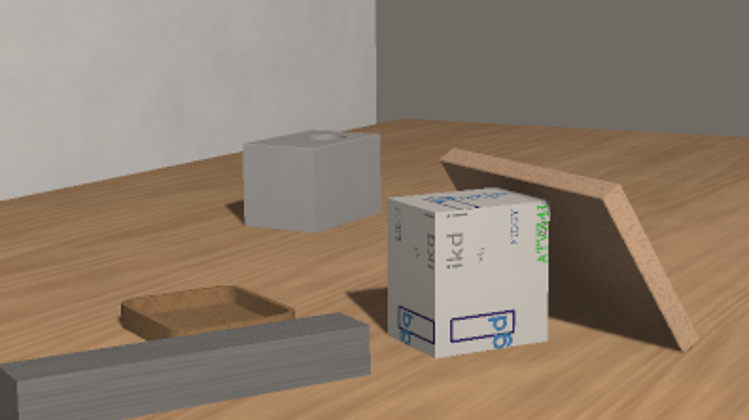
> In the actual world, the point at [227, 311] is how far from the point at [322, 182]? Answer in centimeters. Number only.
22.1
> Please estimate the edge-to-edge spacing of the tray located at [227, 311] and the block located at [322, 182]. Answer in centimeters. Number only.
19.4
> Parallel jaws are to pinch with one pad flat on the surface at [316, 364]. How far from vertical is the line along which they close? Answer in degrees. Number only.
90
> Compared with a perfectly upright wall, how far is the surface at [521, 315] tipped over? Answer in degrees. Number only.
0
